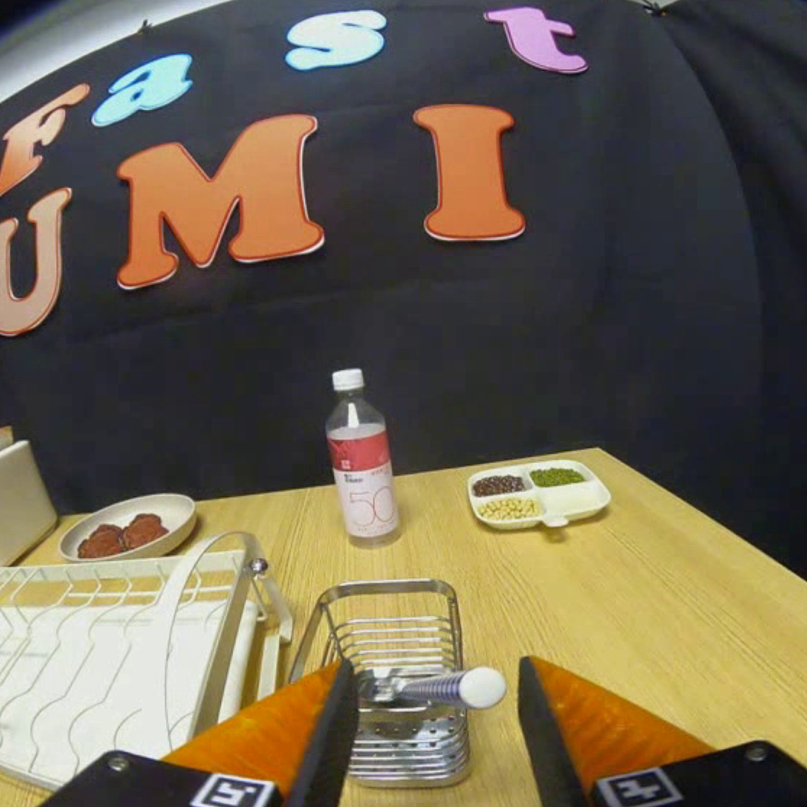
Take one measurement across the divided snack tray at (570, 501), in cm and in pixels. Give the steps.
Real size ≈ 14.5 cm
Edges: (470, 506), (604, 485)
Size in pixels = √((604 - 470)² + (506 - 485)²) = 136 px
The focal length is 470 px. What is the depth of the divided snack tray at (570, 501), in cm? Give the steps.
Depth = focal length × real size / size in pixels = 470 × 14.5 / 136 = 50.1 cm
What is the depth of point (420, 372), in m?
0.673
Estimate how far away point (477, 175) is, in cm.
57.0
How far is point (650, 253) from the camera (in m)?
0.615
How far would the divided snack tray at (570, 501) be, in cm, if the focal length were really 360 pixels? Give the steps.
Depth = focal length × real size / size in pixels = 360 × 14.5 / 136 = 38.4 cm
